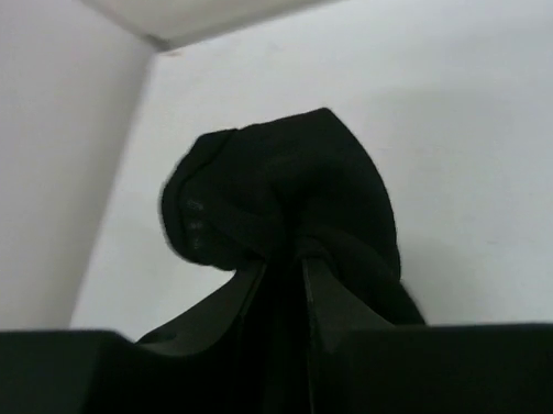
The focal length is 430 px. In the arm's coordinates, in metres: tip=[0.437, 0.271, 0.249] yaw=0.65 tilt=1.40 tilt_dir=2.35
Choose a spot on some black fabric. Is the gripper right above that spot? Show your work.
Black fabric: at (264, 191)
Going straight down, the gripper lands at: (287, 252)
Error right in the image ≈ 0.004 m
Error up in the image ≈ 0.014 m
Image right, in the arm's axes = (cos(yaw), sin(yaw)) = (cos(0.65), sin(0.65)) = (0.796, 0.605)
Image up, in the arm's axes = (-sin(yaw), cos(yaw)) = (-0.605, 0.796)
Move = error right × image right + error up × image up = 0.004 × (0.796, 0.605) + 0.014 × (-0.605, 0.796) = (-0.005, 0.014) m
Target = tip + move = (0.437, 0.271) + (-0.005, 0.014) = (0.432, 0.285) m
Distance to move = √((-0.005)² + 0.014²) = 0.015 m
Lined up (within 0.02 m)? 0.015 < 0.02, so yes
